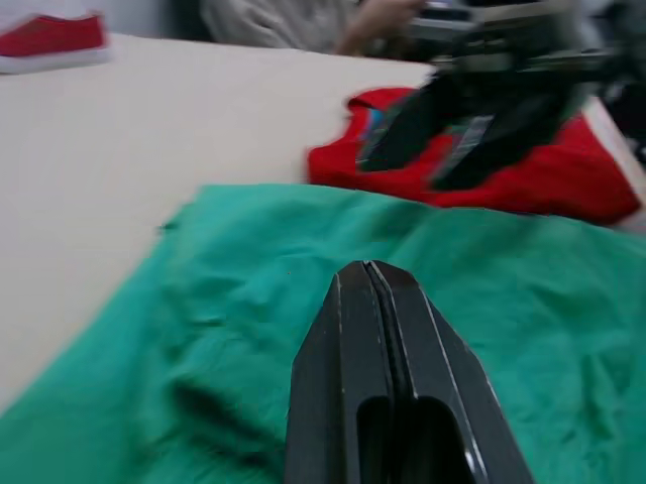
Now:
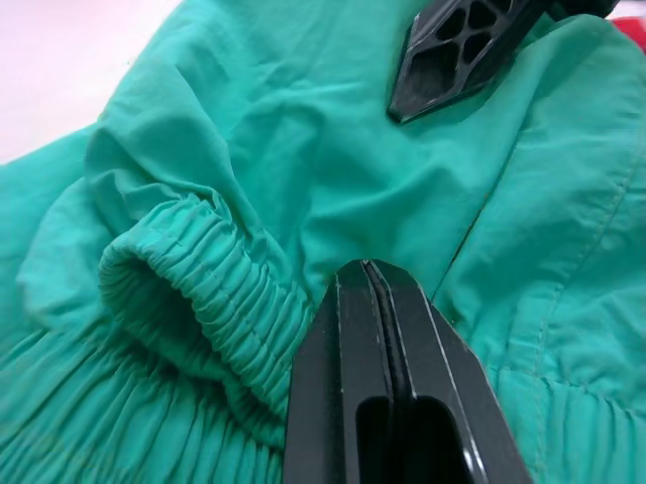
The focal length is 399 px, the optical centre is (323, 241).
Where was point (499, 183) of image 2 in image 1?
hidden
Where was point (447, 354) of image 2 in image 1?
on the gripper
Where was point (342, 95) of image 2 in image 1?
hidden
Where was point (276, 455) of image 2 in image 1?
out of view
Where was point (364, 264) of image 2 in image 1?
on the gripper
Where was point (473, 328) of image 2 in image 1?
out of view
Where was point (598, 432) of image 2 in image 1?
out of view
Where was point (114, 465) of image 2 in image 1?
out of view
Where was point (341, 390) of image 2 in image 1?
on the gripper
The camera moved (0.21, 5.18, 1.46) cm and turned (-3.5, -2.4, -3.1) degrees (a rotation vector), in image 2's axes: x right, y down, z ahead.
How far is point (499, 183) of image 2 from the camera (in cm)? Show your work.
In image 1: hidden, so can't triangulate
Estimated depth: about 10.4 cm
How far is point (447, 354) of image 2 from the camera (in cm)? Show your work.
In image 1: it moves with the camera, so can't triangulate
Estimated depth: about 6.2 cm
